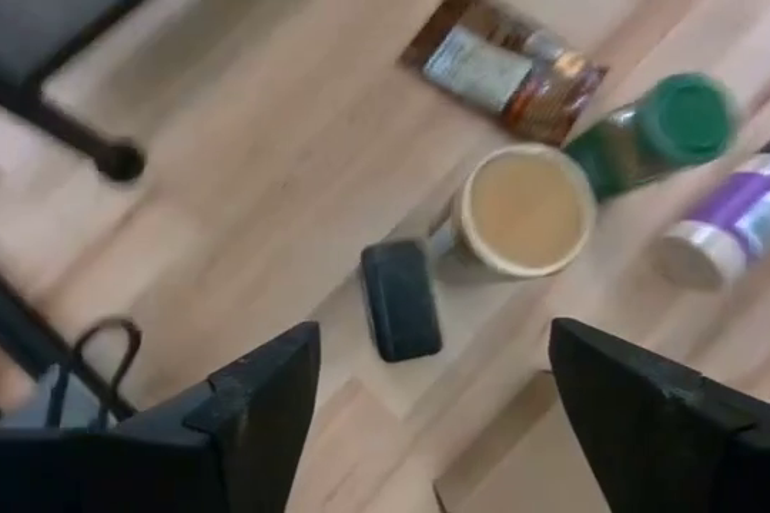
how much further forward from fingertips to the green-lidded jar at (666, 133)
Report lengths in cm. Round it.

12 cm ahead.

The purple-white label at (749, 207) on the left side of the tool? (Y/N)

N

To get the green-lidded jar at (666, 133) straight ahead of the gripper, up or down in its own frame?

You'd move up.

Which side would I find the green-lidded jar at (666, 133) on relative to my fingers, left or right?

Hmm, right.

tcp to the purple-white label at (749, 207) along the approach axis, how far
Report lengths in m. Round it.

Close to 0.18 m.

